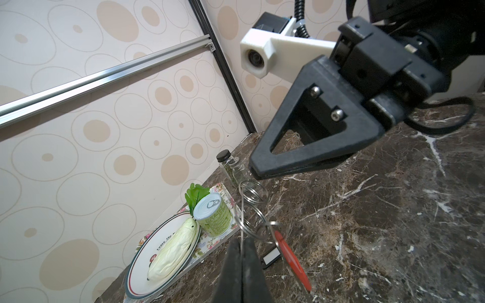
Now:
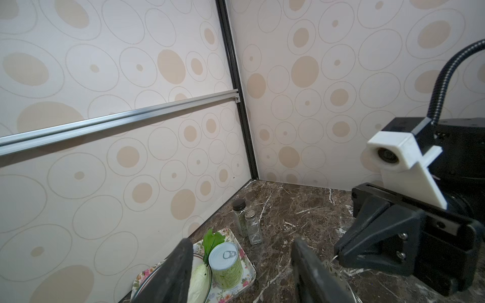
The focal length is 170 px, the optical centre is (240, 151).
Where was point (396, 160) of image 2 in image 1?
moved
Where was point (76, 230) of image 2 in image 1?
[64, 209]
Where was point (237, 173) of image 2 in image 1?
[231, 131]
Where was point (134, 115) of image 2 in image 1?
[87, 84]
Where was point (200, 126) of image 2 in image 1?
[174, 85]
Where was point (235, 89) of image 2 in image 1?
[206, 34]
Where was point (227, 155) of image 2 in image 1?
[214, 113]
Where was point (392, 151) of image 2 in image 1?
moved
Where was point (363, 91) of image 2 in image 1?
out of view
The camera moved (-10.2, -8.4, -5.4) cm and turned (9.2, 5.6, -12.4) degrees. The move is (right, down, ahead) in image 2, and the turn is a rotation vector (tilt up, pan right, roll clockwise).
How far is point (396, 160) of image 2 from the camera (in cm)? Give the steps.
In image 1: it moved, so can't triangulate
Depth ≈ 16.1 cm
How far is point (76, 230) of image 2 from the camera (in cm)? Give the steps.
In image 1: (64, 209)
Lens distortion: small
Corrected for the turn = (64, 209) rotated by (-9.2, -5.6, 12.4) degrees = (0, 201)
Shift in x = 0 - 76 = -76 px
Pixels from centre = 0 - 240 = -240 px
Depth = (focal length · move right - pixels from centre · move ahead) / shift = (170 · (-10.2) - (-240) · (-5.4)) / (-76) = (-1734 - 1296) / (-76) = -3030 / (-76) = 39.9 cm
